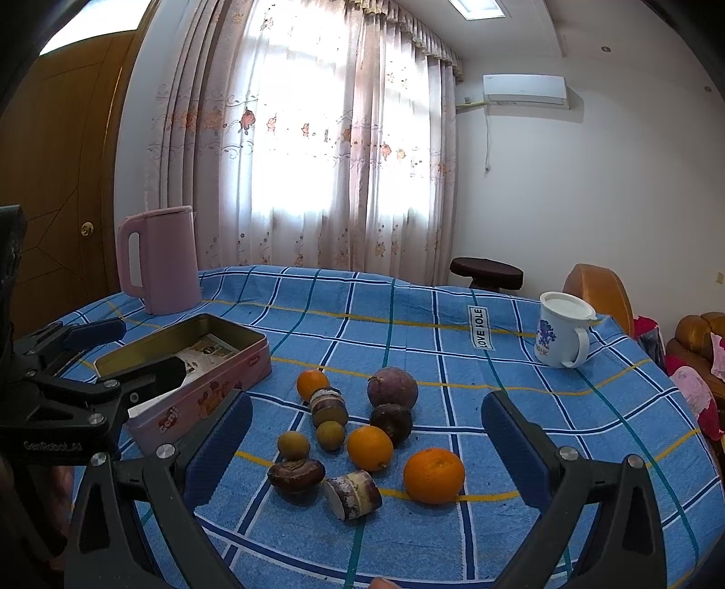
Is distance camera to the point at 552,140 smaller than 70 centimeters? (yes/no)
No.
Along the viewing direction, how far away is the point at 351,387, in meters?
0.310 meters.
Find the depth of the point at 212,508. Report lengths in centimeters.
14.5 centimeters.
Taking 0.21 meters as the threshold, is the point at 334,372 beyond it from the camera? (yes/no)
Yes.
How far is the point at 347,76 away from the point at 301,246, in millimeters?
1047 millimeters.
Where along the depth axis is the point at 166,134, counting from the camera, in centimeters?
69.8 centimeters.
